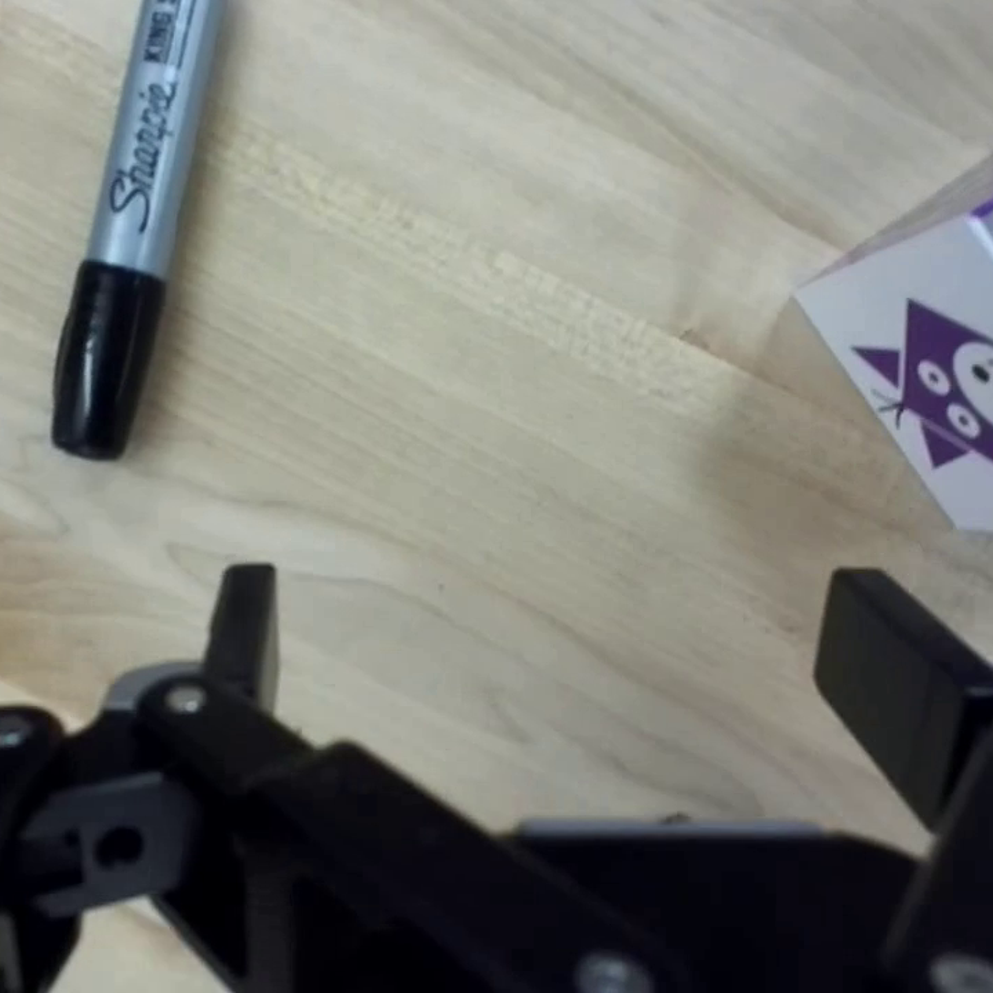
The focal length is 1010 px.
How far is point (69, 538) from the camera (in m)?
0.278
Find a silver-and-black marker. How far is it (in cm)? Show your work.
Position in the image: (120, 280)
Edge pixels: (97, 214), (176, 234)
Apparent span = √((176 − 97)² + (234 − 214)²) = 81 px
Actual span ≈ 2.0 cm
Depth = focal length × actual span ÷ apparent span = 1010 × 2.0 ÷ 81 = 24.9 cm
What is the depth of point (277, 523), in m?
0.279
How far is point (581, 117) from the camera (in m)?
0.277
